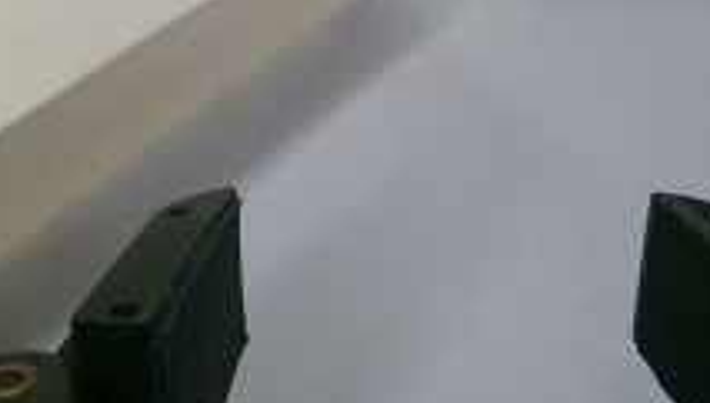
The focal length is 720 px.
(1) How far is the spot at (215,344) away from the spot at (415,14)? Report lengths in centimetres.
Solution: They're about 16.6 centimetres apart.
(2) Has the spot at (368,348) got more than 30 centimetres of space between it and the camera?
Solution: no
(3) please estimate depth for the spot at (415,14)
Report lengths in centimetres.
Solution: Approximately 23.3 centimetres.
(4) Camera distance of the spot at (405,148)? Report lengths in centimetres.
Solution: 20.3 centimetres.
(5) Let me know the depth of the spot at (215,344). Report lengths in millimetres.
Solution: It's roughly 91 millimetres from the lens.
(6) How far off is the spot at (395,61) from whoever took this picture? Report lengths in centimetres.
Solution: I'd say 22.0 centimetres.
